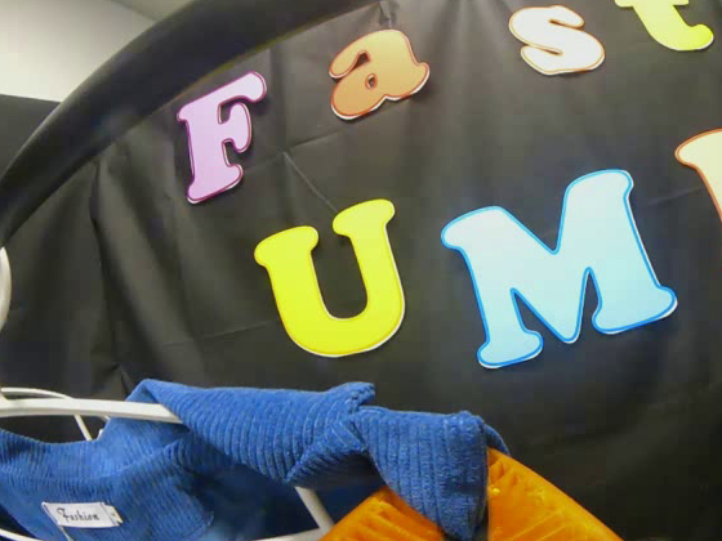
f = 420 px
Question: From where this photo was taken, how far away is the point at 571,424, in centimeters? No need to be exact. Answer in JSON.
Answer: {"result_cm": 62}

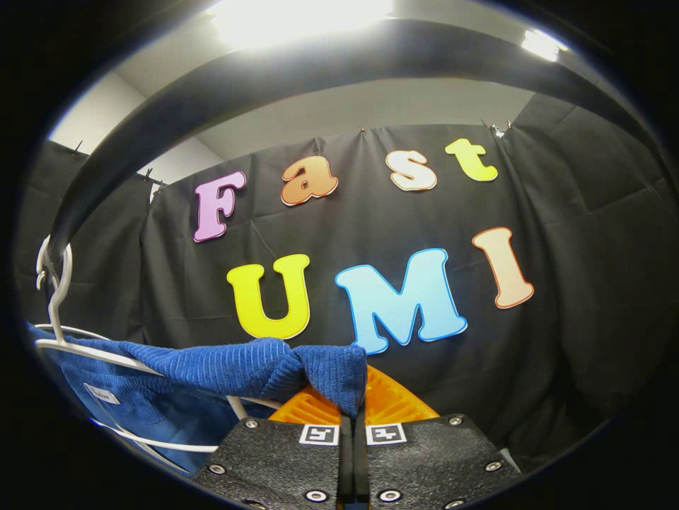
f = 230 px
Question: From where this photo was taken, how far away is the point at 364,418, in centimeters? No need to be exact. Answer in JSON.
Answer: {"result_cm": 7}

